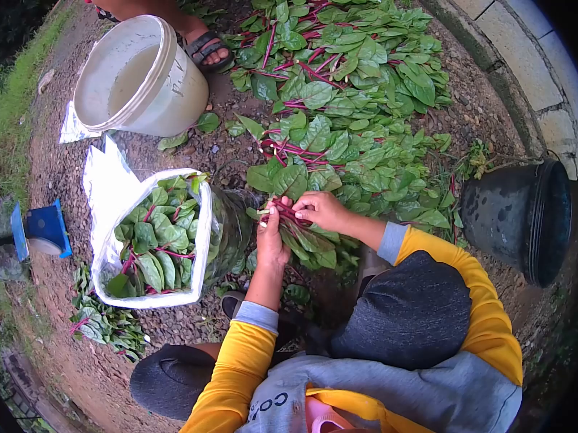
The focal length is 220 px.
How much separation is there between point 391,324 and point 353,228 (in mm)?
227

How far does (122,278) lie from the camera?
0.381m

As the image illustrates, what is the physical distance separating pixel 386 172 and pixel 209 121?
1.650 ft

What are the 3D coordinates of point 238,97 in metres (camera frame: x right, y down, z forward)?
(-0.142, -0.354, 0.575)

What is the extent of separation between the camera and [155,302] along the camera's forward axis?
0.338 meters

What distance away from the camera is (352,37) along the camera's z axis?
42.9cm

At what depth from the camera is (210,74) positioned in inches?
21.56

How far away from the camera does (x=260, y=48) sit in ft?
1.556

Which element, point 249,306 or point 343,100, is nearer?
point 249,306

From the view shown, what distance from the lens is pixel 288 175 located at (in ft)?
1.622

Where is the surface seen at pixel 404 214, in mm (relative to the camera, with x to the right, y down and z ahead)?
(329, -6, 569)

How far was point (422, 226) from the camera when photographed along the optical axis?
56.5 centimetres

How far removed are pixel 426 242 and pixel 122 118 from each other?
590mm

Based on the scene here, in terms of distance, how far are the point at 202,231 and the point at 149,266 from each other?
0.566 ft

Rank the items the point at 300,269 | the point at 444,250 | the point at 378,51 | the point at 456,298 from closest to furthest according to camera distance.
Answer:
1. the point at 456,298
2. the point at 444,250
3. the point at 378,51
4. the point at 300,269

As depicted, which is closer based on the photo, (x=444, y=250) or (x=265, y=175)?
(x=444, y=250)

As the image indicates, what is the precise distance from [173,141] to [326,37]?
0.531 meters

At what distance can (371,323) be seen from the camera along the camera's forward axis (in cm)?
21.5

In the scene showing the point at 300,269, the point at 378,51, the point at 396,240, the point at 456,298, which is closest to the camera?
the point at 456,298

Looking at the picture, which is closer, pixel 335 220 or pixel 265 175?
pixel 335 220

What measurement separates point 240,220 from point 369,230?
282 mm

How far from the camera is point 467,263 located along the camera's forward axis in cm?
26.3

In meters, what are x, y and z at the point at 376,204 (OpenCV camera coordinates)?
(0.226, -0.031, 0.539)
